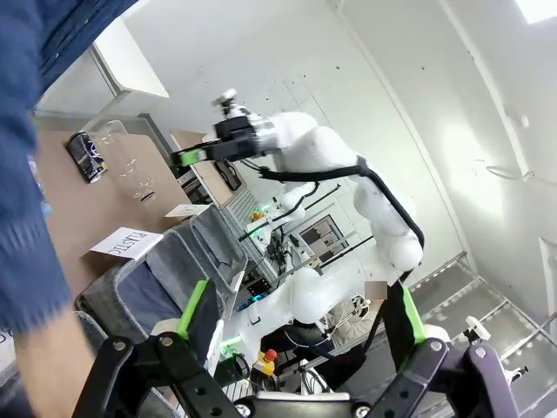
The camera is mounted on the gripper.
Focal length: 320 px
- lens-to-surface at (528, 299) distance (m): 2.19
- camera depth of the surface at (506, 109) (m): 1.45
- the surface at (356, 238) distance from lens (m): 3.47
